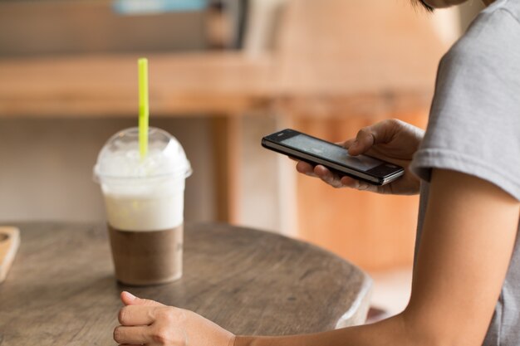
**how long is the clear dome lid
[inches] Number only.**
3.5

**Which would need a longer box to fit in, the smartphone or the plastic cup?**
plastic cup

**Compute the depth of the clear dome lid in camera coordinates. [inches] Number only.**
45.7

**Find the distance between the green straw and the camera. [inches] Number only.**
44.4

**Looking at the green straw, how wide is it? [inches] Number only.**
0.3

